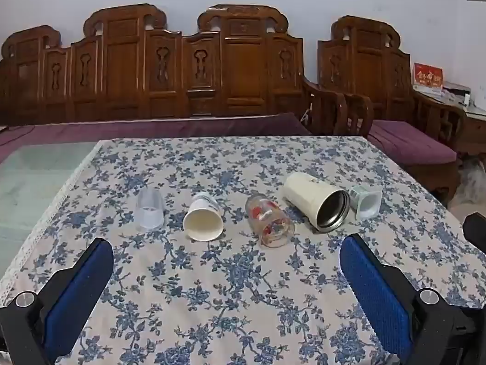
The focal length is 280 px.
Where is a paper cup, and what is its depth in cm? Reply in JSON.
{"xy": [203, 217], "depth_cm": 49.6}
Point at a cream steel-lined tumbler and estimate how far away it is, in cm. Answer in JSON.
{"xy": [316, 199], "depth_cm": 50.4}
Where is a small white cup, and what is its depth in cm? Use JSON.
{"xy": [366, 199], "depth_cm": 54.8}
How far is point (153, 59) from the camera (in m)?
1.521
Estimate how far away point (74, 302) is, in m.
0.074
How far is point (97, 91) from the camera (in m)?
1.536
